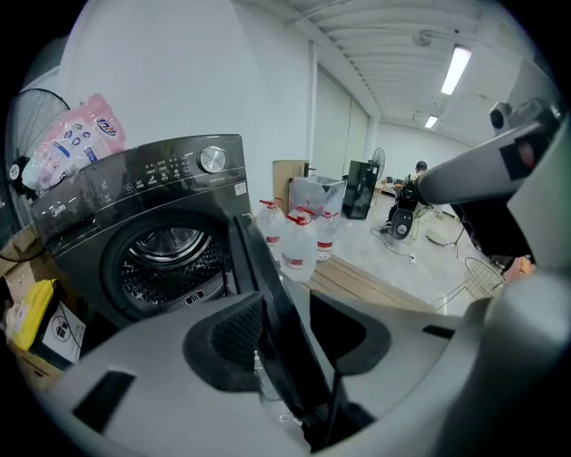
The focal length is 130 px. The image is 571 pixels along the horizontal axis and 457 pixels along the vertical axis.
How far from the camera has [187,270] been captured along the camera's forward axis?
662 mm

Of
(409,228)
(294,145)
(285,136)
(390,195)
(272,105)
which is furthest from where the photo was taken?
(390,195)

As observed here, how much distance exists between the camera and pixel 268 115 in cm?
103.4

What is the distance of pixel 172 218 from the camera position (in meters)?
0.267

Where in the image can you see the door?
(255, 260)

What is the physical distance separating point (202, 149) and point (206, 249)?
665 mm

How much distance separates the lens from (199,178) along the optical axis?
281mm

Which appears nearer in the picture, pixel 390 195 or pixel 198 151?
pixel 198 151

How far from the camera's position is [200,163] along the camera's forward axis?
0.880ft

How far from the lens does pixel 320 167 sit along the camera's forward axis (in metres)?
2.187

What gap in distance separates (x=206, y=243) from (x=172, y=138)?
2.241 ft

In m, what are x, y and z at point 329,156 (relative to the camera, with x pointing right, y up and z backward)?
(0.816, 1.342, -2.286)

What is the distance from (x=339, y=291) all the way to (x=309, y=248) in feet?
1.476

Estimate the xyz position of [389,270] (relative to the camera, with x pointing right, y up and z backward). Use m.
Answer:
(1.158, -0.472, -1.256)

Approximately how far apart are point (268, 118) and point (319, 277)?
4.907ft

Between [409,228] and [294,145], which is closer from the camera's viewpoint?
[294,145]

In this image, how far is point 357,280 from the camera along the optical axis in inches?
41.76

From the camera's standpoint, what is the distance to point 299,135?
140.1cm
